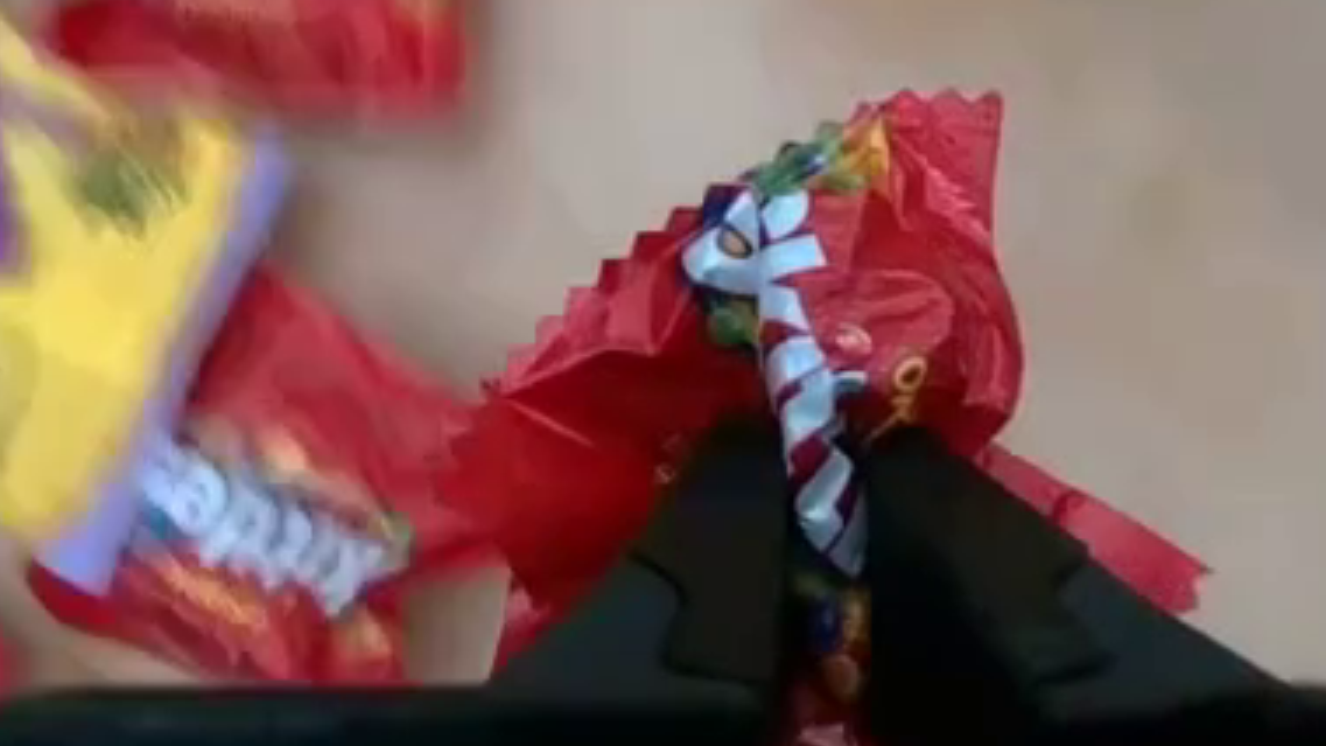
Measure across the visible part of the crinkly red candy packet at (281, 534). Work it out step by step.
Physical span ~ 6.0 cm
Opposite edges: (186, 665), (405, 365)
Apparent span = sqrt((405 - 186)**2 + (665 - 365)**2) = 371 px
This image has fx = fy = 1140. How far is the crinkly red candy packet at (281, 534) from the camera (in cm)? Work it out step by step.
Distance from the camera = focal length * physical span / apparent span = 1140 * 6.0 / 371 = 18.4 cm
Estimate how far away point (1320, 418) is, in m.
0.204
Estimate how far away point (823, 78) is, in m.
0.208
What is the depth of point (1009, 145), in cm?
20.7
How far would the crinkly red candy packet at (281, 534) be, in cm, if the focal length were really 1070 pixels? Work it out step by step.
Distance from the camera = focal length * physical span / apparent span = 1070 * 6.0 / 371 = 17.3 cm
